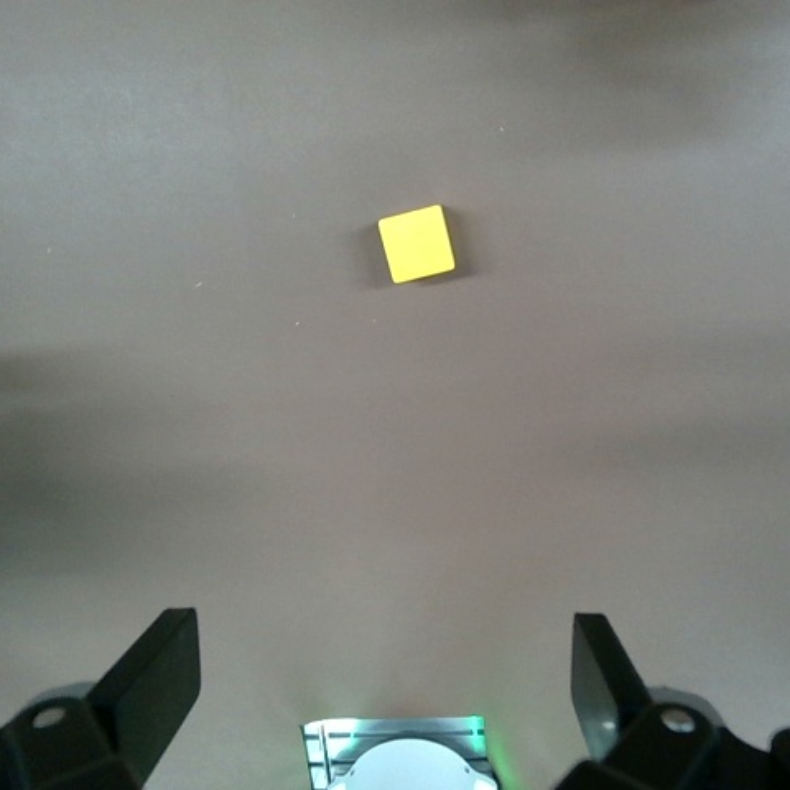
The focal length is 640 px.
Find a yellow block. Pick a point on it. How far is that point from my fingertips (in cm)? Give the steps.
Where the fingertips would meet: pixel (391, 629), depth ≈ 16.4 cm
Yellow block: pixel (417, 242), depth ≈ 48.8 cm
Forward = object depth - fingertip depth = 48.8 - 16.4 = 32.4 cm
Right of the fingertips ≈ -0.2 cm
Down from the fingertips ≈ -17.8 cm
Total distance = sqrt(forward^2 + right^2 + down^2) = sqrt(32.4^2 + (-0.2)^2 + (-17.8)^2) = 37.0 cm
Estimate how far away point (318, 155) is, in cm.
51.5
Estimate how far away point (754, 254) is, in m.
0.53
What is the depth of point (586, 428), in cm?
57.8
